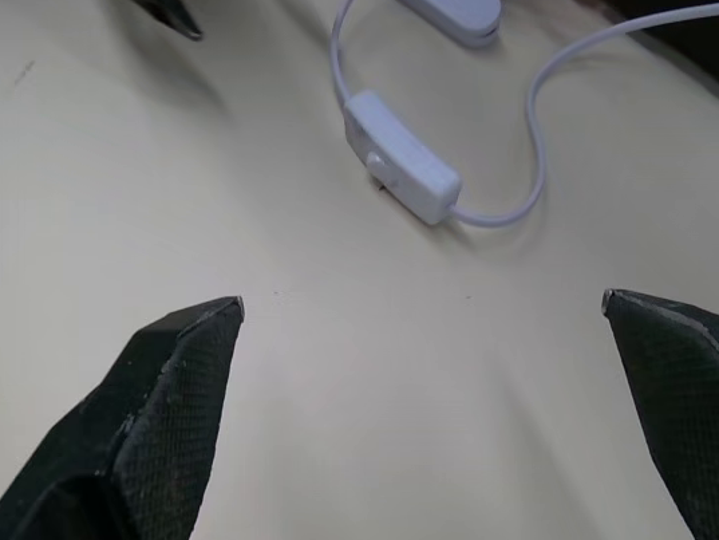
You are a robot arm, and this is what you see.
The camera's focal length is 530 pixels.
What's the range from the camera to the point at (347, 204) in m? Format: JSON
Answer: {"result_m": 0.222}
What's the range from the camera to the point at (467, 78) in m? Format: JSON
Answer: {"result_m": 0.268}
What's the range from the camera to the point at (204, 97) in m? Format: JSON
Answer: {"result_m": 0.232}
